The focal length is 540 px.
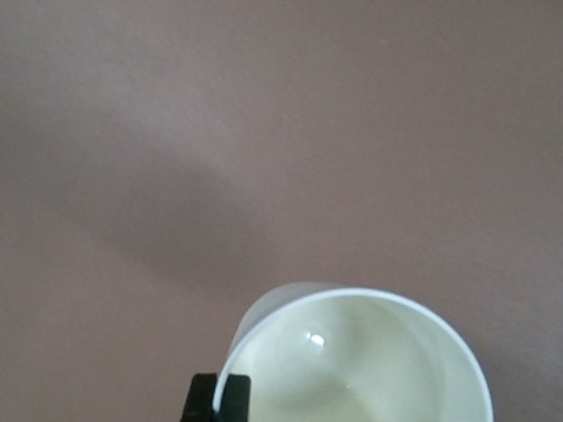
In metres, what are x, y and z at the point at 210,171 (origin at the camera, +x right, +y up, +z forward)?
(-0.046, 0.025, 0.342)

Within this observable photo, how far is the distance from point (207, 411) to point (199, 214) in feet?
0.707

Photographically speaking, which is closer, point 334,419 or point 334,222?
point 334,419

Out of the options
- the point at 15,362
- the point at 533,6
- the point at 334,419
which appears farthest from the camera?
the point at 15,362

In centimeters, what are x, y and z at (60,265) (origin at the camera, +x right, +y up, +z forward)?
(-14.8, -3.7, 34.9)

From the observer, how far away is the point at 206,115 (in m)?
0.342

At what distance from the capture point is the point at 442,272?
33.0 cm

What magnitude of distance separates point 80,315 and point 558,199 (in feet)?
1.012

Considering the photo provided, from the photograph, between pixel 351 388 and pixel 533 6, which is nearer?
pixel 351 388

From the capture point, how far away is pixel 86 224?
34.8cm

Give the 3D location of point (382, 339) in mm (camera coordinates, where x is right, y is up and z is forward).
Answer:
(41, -53, 219)

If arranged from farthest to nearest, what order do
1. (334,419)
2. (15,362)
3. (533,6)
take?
(15,362) → (533,6) → (334,419)

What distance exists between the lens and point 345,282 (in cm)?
33.5

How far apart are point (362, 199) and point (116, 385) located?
20.1 cm

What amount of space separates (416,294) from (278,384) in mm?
132

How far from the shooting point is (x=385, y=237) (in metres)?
0.333

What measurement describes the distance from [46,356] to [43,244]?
0.076 m

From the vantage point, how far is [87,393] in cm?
34.7

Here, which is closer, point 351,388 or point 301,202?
point 351,388

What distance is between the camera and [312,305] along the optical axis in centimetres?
24.2

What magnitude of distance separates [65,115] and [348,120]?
18.6 cm

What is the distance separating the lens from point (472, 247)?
12.95 inches

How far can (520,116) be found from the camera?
12.89 inches
